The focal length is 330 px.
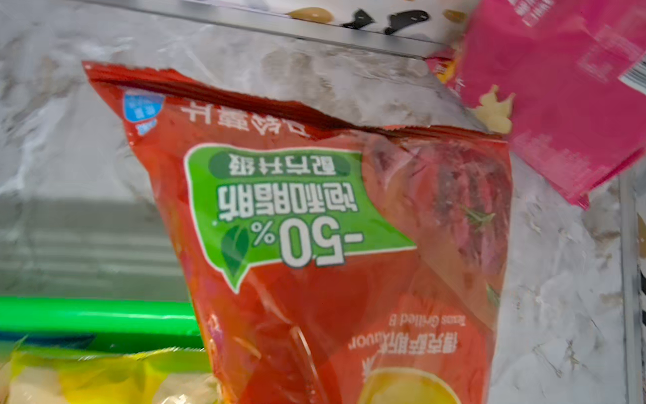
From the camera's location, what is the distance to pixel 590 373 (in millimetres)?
320

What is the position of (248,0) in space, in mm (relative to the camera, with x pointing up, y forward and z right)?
(216, 419, -84)

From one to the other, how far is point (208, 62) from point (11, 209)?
23.5 cm

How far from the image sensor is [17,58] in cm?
38.1

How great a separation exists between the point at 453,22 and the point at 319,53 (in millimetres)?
160

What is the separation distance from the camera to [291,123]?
119 millimetres

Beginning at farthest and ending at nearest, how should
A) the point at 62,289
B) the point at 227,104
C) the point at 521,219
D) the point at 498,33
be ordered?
the point at 521,219 → the point at 62,289 → the point at 498,33 → the point at 227,104

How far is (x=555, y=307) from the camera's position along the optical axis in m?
0.336

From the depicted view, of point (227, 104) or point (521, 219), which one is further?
point (521, 219)

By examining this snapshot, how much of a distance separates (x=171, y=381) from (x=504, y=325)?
0.314m

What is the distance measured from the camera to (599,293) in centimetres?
34.0

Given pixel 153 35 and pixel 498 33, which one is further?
pixel 153 35

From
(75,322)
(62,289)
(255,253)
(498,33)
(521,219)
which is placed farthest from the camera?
(521,219)

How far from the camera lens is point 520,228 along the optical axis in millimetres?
356

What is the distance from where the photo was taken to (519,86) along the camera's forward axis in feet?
0.997

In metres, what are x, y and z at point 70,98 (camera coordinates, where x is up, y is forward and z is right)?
(0.097, 0.373, -0.258)

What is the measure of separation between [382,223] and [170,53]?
1.216 feet

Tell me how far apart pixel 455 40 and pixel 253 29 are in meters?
0.242

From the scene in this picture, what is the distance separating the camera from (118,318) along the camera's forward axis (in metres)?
0.234

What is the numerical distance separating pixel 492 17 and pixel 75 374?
42.3 centimetres

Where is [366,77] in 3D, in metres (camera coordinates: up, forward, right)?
(0.130, 0.392, 0.052)

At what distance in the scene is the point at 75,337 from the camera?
0.279m

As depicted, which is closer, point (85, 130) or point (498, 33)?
point (498, 33)
